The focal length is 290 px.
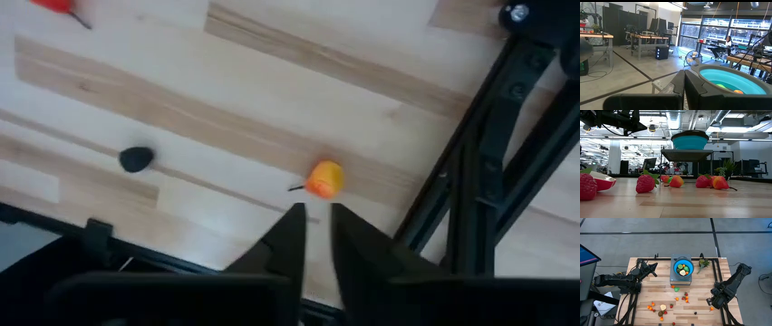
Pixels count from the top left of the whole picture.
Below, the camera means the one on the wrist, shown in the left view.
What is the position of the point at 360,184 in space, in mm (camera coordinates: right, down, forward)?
(63, 19, 269)

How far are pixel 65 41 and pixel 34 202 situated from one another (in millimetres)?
179

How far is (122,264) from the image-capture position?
1.069 ft

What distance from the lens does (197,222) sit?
30.0 cm

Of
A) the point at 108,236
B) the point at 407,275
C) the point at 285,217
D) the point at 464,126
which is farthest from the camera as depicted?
the point at 108,236

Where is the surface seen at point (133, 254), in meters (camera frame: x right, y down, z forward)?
(-0.172, 0.099, 0.320)

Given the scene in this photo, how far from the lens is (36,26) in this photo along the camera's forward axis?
236mm

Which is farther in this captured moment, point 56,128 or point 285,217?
point 56,128

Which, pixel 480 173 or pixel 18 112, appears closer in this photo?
pixel 480 173

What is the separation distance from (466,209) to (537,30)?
0.411 feet

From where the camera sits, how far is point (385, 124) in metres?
0.24

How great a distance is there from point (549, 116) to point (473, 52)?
7.5cm

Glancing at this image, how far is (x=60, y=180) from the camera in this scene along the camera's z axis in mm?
294

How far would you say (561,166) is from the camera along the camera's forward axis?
238 mm

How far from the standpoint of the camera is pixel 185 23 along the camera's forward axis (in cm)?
22.6

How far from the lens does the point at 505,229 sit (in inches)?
9.73

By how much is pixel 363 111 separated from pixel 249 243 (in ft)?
0.58
